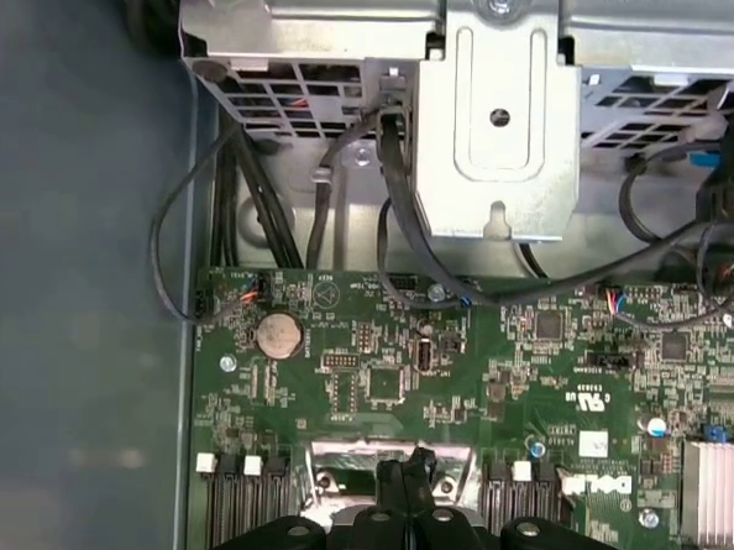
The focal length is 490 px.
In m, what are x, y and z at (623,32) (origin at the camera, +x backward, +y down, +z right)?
(-0.145, -0.073, 0.077)

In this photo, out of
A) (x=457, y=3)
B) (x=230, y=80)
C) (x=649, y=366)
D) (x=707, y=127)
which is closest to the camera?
(x=457, y=3)

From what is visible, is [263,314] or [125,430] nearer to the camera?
[125,430]

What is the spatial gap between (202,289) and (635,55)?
187mm

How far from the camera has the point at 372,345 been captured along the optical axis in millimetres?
225

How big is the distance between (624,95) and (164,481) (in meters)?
0.232

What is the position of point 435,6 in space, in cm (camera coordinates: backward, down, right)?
(-14.6, -8.1, 2.1)

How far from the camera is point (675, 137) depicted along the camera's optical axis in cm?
20.9

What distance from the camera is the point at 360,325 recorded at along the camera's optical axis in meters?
0.225

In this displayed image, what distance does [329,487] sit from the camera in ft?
0.733

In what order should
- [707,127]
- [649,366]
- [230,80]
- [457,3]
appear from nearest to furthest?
[457,3] < [230,80] < [707,127] < [649,366]

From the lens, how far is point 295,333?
22.0 cm

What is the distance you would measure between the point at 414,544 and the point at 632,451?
0.531 ft

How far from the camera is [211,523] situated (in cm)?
22.2

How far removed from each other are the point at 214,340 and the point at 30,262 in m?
0.112

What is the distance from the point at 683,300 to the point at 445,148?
15.4cm

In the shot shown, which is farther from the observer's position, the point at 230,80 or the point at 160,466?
the point at 160,466

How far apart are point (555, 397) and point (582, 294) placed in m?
0.049

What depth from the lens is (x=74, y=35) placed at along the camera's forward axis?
138 mm

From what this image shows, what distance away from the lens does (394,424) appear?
8.82 inches

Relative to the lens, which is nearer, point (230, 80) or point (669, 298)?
point (230, 80)

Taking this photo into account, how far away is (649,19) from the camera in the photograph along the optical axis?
14.4 cm

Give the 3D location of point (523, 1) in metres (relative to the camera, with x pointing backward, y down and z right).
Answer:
(-0.144, -0.081, 0.047)
